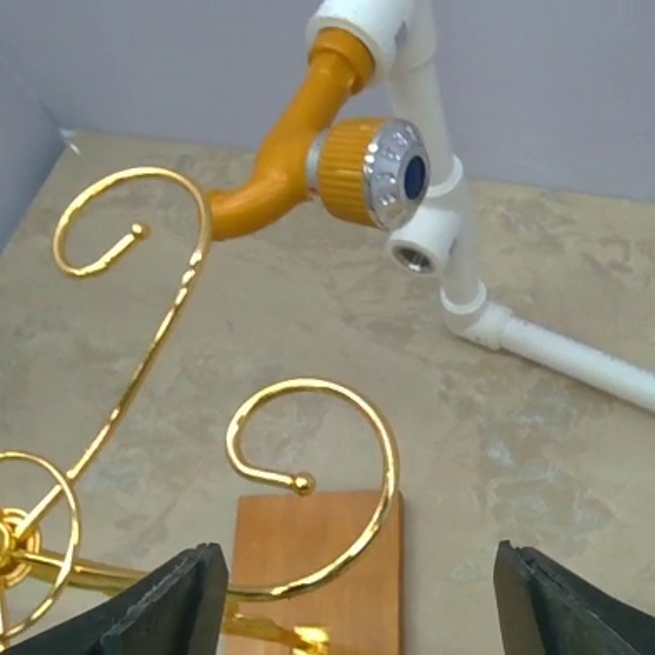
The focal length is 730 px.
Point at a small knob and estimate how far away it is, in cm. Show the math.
Pixel: (374, 165)
Opposite edges: (315, 174), (427, 174)
Span in the image = 427 - 315 = 112 px
True span ~ 4.0 cm
Distance = focal length * true span / span in the image = 730 * 4.0 / 112 = 26.1 cm
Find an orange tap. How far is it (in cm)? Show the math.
Pixel: (250, 207)
Opposite edges: (230, 237), (360, 44)
Span in the image = sqrt((360 - 230)**2 + (237 - 44)**2) = 233 px
True span ~ 9.5 cm
Distance = focal length * true span / span in the image = 730 * 9.5 / 233 = 29.8 cm
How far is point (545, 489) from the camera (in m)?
0.504
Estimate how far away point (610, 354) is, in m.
0.534
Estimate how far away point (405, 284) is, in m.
0.599
